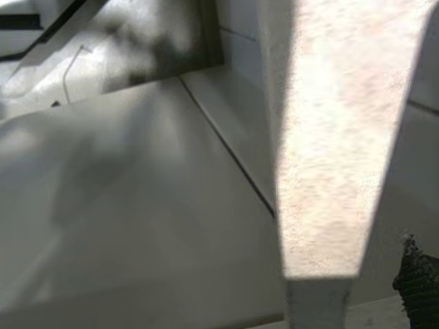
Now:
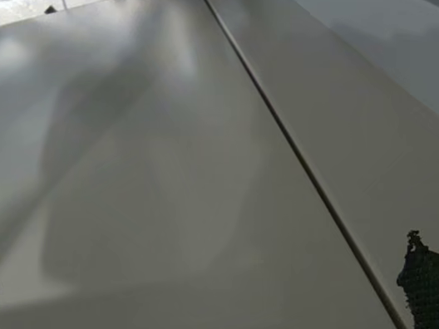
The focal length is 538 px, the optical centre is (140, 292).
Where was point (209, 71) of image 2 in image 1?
[188, 145]
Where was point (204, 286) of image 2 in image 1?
[181, 282]
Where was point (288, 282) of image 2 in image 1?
[242, 275]
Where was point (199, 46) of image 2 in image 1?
[180, 127]
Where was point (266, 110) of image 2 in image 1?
[231, 169]
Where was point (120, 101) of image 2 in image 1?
[116, 169]
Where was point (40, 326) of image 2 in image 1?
[60, 315]
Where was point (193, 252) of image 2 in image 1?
[173, 262]
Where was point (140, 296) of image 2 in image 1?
[134, 291]
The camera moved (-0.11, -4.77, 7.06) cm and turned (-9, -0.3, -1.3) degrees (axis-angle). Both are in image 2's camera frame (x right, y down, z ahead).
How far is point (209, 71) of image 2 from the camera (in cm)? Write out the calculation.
In image 1: (188, 145)
Lens distortion: small
Corrected for the turn = (188, 145) rotated by (9, 0.3, 1.3) degrees = (198, 50)
Disparity in y = 50 − 71 = -21 px
Pixels from centre = 50 − 292 = -242 px
Depth = (focal length × move down − pixels from centre × move ahead) ÷ disparity = (538 × (-4.77) − (-242) × 7.06) ÷ (-21) = (-2566.26 − (-1708.52)) ÷ (-21) = -857.74 ÷ (-21) = 40.8 cm
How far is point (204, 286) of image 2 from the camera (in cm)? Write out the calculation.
In image 1: (181, 282)
Lens distortion: small
Corrected for the turn = (181, 282) rotated by (9, 0.3, 1.3) degrees = (186, 197)
Disparity in y = 197 − 286 = -89 px
Pixels from centre = 197 − 292 = -95 px
Depth = (focal length × move down − pixels from centre × move ahead) ÷ disparity = (538 × (-4.77) − (-95) × 7.06) ÷ (-89) = (-2566.26 − (-670.7)) ÷ (-89) = -1895.56 ÷ (-89) = 21.3 cm
